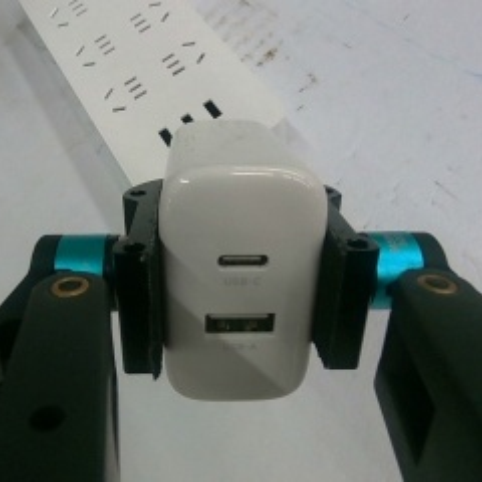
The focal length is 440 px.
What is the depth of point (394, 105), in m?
0.24
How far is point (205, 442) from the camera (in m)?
0.20
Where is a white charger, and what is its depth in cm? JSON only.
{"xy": [242, 215], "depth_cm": 8.2}
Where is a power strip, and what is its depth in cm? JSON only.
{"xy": [159, 77], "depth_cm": 24.4}
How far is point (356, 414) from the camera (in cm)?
19.3
